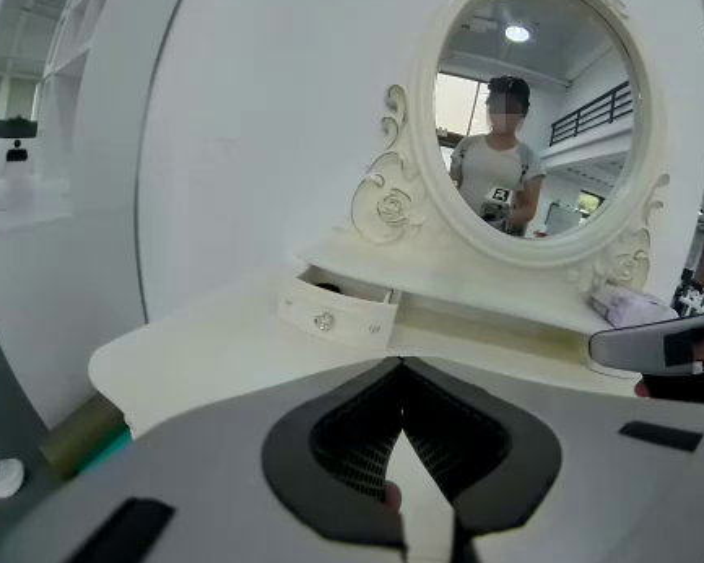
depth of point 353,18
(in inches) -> 13.9 inches
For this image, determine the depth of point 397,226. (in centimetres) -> 44.8 centimetres
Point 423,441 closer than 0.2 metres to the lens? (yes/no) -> yes
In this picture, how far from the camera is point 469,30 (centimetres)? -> 28.5 centimetres
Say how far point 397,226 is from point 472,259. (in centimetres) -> 15.7 centimetres
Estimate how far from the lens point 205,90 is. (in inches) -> 20.7 inches
